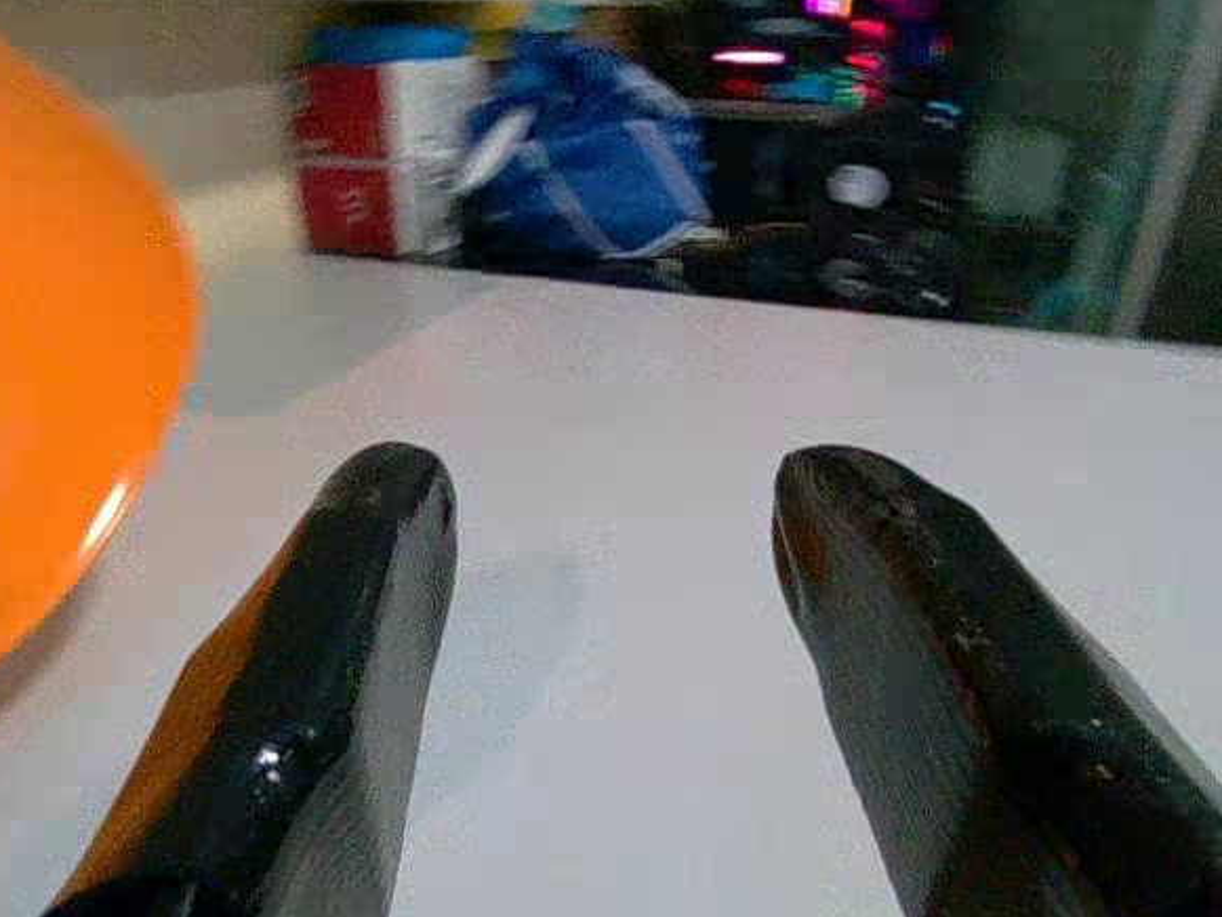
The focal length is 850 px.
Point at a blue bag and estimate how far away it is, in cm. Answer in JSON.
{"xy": [583, 169], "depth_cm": 92.3}
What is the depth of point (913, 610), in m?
0.069
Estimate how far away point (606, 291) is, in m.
0.782
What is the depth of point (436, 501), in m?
0.092
